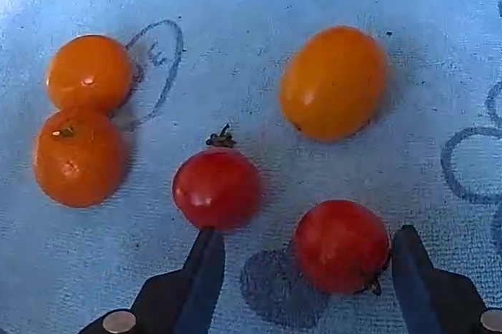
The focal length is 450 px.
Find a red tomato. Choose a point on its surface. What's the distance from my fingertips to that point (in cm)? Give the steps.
Where the fingertips would meet: pixel (307, 249), depth ~ 12.9 cm
Red tomato: pixel (340, 246), depth ~ 11.7 cm
Ahead = object depth - fingertip depth = 11.7 - 12.9 = -1.2 cm
Right of the fingertips ~ 0.9 cm
Down from the fingertips ~ -0.4 cm
Distance = sqrt(ahead**2 + right**2 + down**2) = sqrt((-1.2)**2 + 0.9**2 + (-0.4)**2) = 1.6 cm
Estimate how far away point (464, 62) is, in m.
0.17
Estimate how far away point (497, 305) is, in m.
0.11
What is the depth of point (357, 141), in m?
0.16
